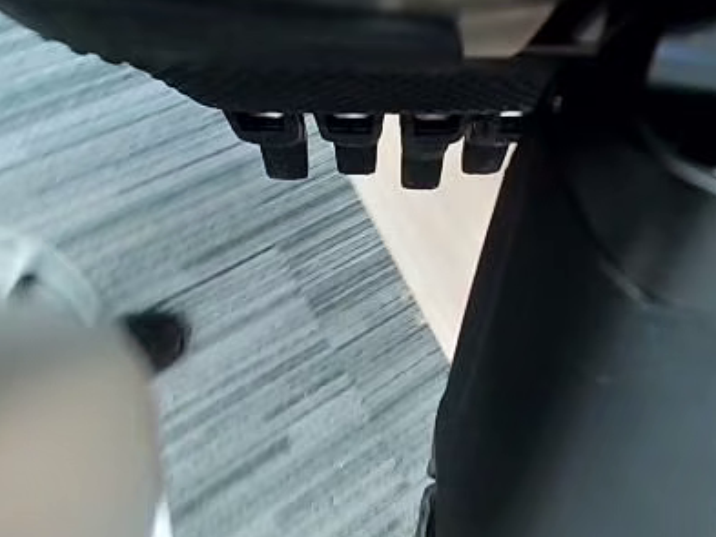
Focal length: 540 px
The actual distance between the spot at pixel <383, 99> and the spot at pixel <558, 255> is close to 4 centimetres.
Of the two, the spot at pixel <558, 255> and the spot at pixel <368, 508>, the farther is the spot at pixel <368, 508>.
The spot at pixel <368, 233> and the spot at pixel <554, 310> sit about 61 centimetres from each other.
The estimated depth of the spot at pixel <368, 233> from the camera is 66 centimetres.
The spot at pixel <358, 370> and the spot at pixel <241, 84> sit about 58 centimetres from each other.
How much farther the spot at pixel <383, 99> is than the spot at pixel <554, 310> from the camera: 3 centimetres.
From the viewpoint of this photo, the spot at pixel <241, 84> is 7 centimetres away.
